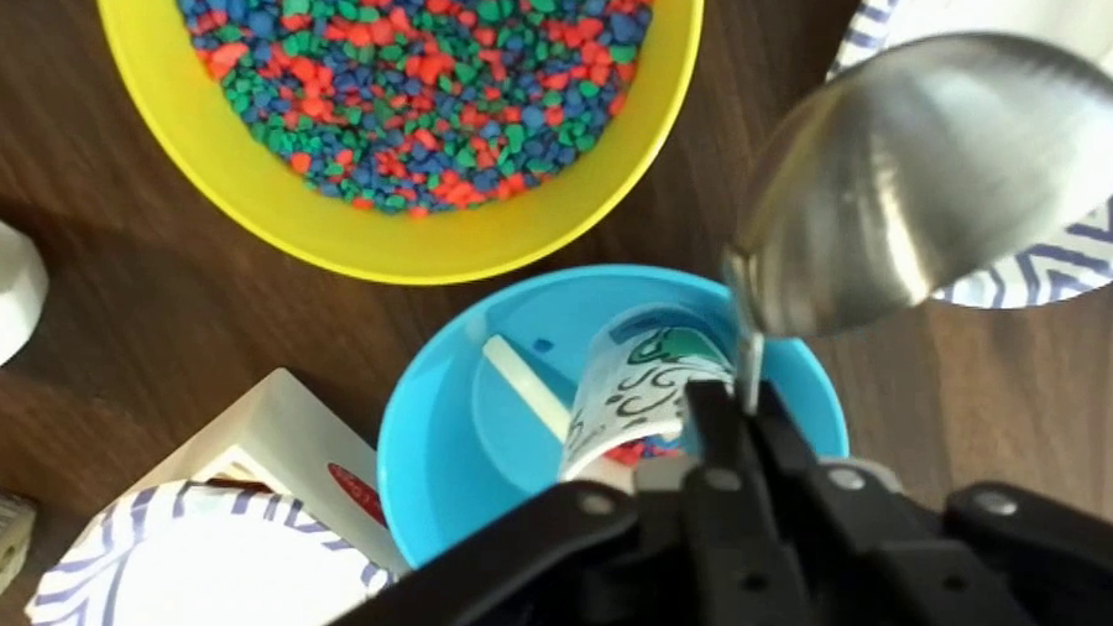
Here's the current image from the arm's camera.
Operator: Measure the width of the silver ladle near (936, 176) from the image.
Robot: approx. 3.5 centimeters
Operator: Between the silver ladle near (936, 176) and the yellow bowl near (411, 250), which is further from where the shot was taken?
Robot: the yellow bowl
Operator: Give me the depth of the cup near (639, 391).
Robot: approx. 29.1 centimeters
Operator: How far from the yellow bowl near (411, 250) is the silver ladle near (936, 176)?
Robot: approx. 21.0 centimeters
